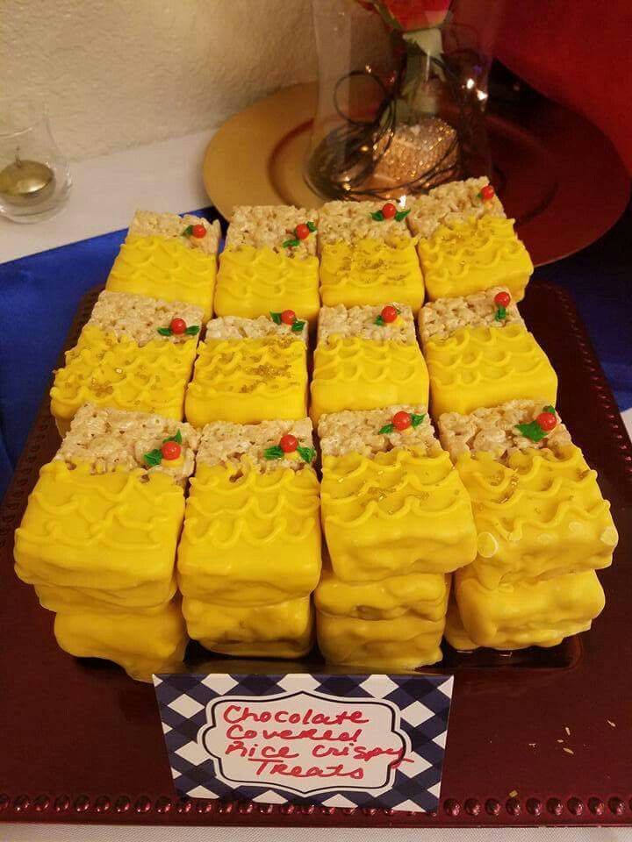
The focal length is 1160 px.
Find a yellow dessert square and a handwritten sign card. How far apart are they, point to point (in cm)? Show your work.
Yellow dessert square: pixel (527, 497), depth: about 39.4 cm
Handwritten sign card: pixel (306, 737), depth: about 36.3 cm
Offset in the image plane: about 10.5 cm
Depth offset = 39.4 - 36.3 = 3.1 cm
Distance = sqrt(offset in the image plane^2 + depth offset^2) = sqrt(10.5^2 + 3.1^2) = 10.9 cm
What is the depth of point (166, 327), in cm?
46.7
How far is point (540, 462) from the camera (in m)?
0.403
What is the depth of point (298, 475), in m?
0.405
